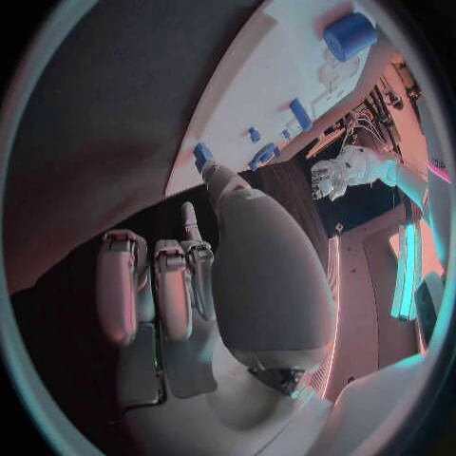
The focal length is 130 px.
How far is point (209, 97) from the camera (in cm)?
8.4
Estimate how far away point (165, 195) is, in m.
0.196
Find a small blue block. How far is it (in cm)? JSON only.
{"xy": [201, 152], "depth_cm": 13.3}
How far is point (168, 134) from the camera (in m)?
0.105
